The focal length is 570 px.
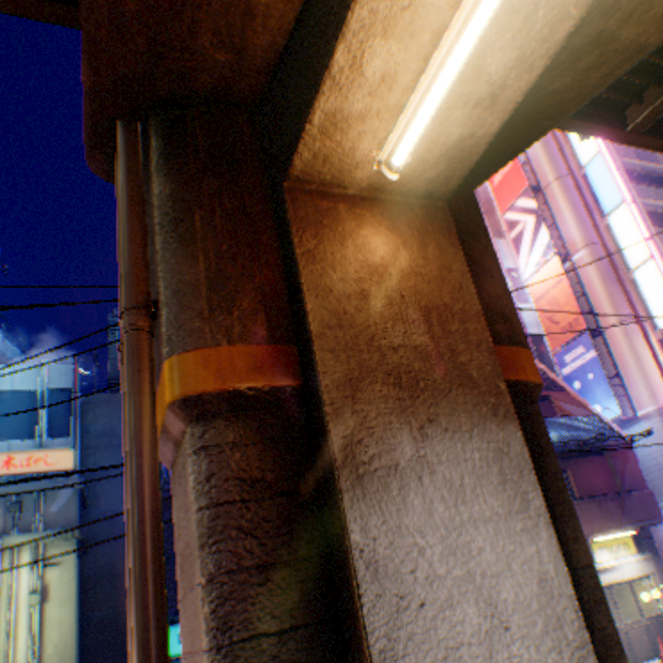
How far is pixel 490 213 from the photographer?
3601 cm

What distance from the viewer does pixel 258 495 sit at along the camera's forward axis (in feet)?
12.1

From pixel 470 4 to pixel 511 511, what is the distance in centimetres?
322

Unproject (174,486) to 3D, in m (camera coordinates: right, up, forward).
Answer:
(-1.24, -1.25, 4.60)

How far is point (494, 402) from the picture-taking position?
420 cm

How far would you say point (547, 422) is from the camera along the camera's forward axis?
71.9 ft

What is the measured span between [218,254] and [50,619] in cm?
1525

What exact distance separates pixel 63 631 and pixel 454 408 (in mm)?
15749

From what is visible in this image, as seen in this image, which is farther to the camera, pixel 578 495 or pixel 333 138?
pixel 578 495

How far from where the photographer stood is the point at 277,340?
4225 mm

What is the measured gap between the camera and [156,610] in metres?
3.46

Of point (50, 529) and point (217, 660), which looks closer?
point (217, 660)

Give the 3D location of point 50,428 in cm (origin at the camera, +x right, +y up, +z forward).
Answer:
(-851, -298, 1791)

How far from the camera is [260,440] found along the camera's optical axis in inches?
152

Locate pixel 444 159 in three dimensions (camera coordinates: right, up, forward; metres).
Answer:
(0.93, 1.38, 4.65)

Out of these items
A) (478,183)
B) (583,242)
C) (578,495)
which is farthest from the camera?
(583,242)

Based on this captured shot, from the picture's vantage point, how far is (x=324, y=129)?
417 centimetres

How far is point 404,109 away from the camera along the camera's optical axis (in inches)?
161

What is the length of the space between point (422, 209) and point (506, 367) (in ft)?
5.08

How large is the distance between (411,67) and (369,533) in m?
3.01

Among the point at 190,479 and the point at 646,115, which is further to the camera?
the point at 646,115

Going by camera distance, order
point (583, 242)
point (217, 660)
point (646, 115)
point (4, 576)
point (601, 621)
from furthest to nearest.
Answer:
point (583, 242)
point (4, 576)
point (646, 115)
point (601, 621)
point (217, 660)

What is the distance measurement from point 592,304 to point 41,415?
24614 millimetres
